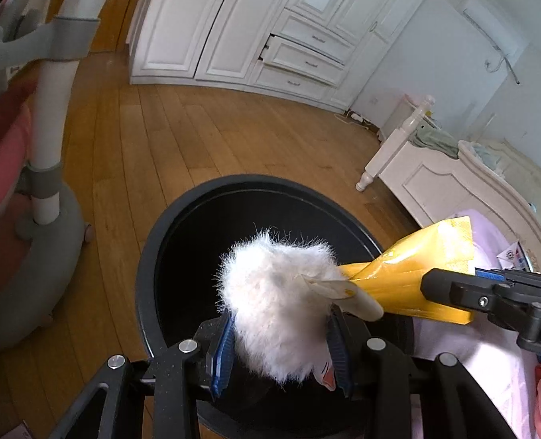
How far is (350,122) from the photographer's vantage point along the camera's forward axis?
243.0 cm

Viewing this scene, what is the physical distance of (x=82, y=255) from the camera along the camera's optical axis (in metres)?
0.537

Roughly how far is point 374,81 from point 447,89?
94.6cm

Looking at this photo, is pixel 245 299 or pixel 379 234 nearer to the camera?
pixel 245 299

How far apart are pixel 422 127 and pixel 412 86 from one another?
1.737 metres

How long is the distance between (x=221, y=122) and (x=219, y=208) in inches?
46.78

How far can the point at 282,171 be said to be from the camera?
1.187m

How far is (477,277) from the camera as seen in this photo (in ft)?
0.309

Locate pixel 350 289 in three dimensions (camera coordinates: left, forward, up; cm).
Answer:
(-4.0, 11.4, -3.5)

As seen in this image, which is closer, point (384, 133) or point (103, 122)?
point (103, 122)

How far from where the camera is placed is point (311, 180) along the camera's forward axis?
124.7 centimetres

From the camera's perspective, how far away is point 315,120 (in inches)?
76.30

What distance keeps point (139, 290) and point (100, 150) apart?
3.167 ft

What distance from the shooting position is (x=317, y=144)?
1606mm

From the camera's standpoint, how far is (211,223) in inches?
9.92

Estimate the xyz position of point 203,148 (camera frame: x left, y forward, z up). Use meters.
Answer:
(0.305, 1.061, 0.324)

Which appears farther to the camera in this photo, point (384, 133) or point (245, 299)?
point (384, 133)

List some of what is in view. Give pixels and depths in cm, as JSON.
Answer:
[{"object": "wood floor", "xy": [207, 140], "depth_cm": 111.8}, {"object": "black bin", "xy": [160, 260], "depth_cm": 16.3}, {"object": "cream paper tag", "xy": [339, 287], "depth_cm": 11.2}]
